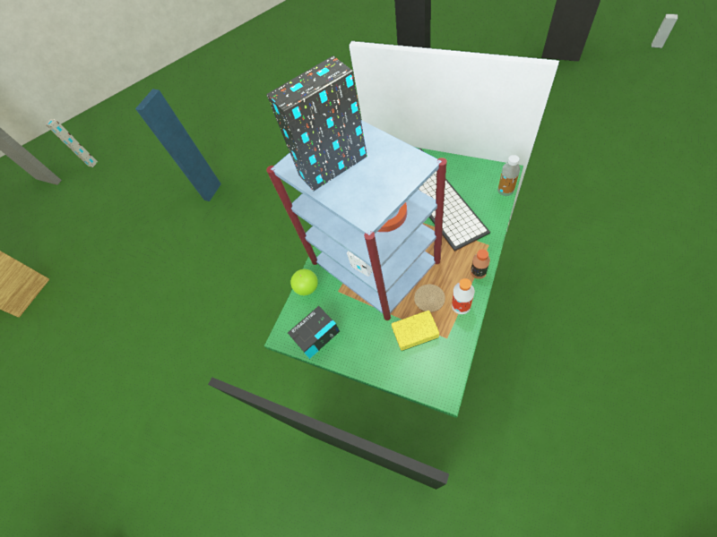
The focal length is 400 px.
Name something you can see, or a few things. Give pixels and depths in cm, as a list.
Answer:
- box (321,122): 76.7 cm
- bottle (480,264): 113.6 cm
- coaster (429,298): 119.2 cm

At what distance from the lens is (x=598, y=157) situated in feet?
7.84

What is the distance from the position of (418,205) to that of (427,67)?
1.614 ft

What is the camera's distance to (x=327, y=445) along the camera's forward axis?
1.83 metres

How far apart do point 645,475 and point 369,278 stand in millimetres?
1464

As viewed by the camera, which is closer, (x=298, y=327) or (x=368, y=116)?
(x=298, y=327)

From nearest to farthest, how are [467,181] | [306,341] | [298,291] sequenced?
1. [306,341]
2. [298,291]
3. [467,181]

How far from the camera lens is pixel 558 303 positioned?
1.99 meters

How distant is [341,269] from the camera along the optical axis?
1273 millimetres

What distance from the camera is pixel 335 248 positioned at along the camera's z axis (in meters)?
1.15

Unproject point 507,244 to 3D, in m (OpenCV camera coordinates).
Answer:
(0.812, -0.129, 2.194)

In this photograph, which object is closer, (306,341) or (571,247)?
(306,341)

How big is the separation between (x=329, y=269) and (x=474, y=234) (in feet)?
1.54

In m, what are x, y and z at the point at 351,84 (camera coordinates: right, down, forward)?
(-0.012, -0.342, 0.749)

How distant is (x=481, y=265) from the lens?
3.730 feet

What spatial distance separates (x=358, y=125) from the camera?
0.83 m

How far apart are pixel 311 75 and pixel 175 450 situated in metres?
1.87

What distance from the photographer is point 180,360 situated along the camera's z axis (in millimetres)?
2142
